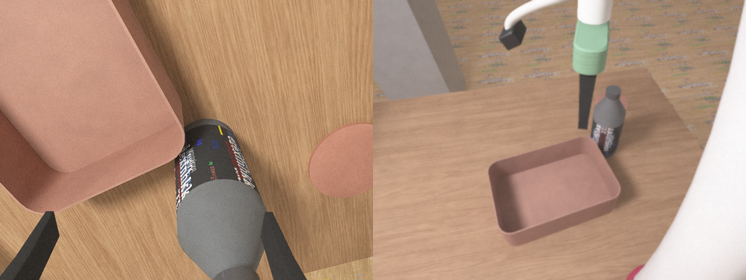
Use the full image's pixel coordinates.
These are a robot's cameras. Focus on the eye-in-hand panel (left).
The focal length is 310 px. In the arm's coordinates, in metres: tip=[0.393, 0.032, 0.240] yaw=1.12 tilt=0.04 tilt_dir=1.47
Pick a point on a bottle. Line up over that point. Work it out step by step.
Bottle: pixel (218, 203)
Spot straight below the gripper: (164, 103)
Offset right in the image ~ 0.037 m
Offset up in the image ~ -0.022 m
Image right, in the arm's axes = (cos(yaw), sin(yaw)) = (cos(1.12), sin(1.12)) = (0.436, 0.900)
Image up, in the arm's axes = (-sin(yaw), cos(yaw)) = (-0.900, 0.436)
Move = offset right * image right + offset up * image up = 0.037 * (0.436, 0.900) + (-0.022) * (-0.900, 0.436) = (0.036, 0.024) m
Goal = tip + move = (0.393, 0.032) + (0.036, 0.024) = (0.429, 0.056) m
Distance to move = sqrt(0.036**2 + 0.024**2) = 0.043 m
Lined up already (within 0.02 m)? 0.043 >= 0.02, so no
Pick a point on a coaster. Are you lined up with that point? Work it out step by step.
Coaster: pixel (344, 161)
Spot straight below the gripper: (164, 103)
Offset right in the image ~ 0.201 m
Offset up in the image ~ -0.071 m
Image right, in the arm's axes = (cos(yaw), sin(yaw)) = (cos(1.12), sin(1.12)) = (0.436, 0.900)
Image up, in the arm's axes = (-sin(yaw), cos(yaw)) = (-0.900, 0.436)
Move = offset right * image right + offset up * image up = 0.201 * (0.436, 0.900) + (-0.071) * (-0.900, 0.436) = (0.152, 0.150) m
Goal = tip + move = (0.393, 0.032) + (0.152, 0.150) = (0.545, 0.182) m
Distance to move = sqrt(0.152**2 + 0.150**2) = 0.214 m
Lined up (within 0.02 m)? 0.214 >= 0.02, so no
